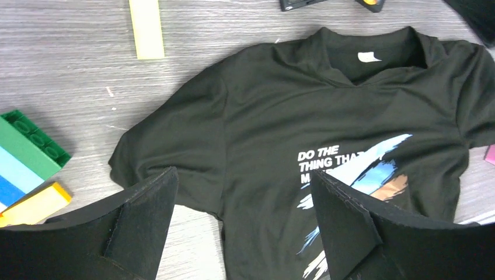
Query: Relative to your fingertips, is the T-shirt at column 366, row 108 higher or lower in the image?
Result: Higher
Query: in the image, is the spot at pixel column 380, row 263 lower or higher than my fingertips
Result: Lower
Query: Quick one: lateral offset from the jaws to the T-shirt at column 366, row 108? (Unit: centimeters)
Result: Right: 17.8 cm
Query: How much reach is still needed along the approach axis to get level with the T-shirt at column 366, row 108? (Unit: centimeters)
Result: 19.0 cm
